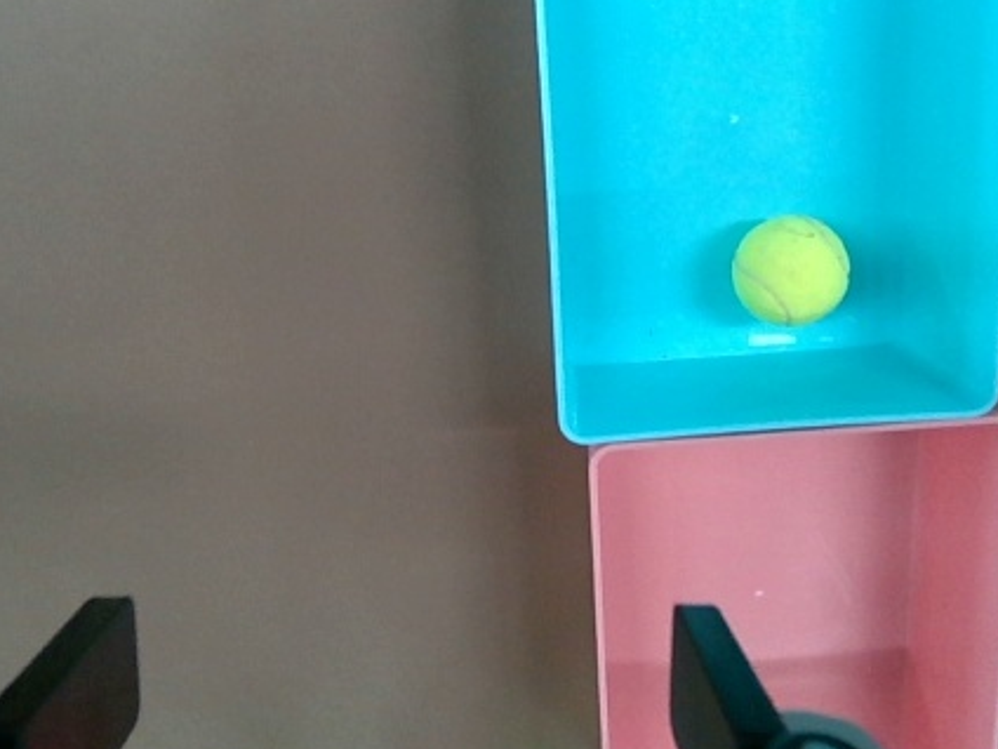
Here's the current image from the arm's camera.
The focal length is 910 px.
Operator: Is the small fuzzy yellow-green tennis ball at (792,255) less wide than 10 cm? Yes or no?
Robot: Yes.
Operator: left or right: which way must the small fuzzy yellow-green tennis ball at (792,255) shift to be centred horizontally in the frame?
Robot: Left.
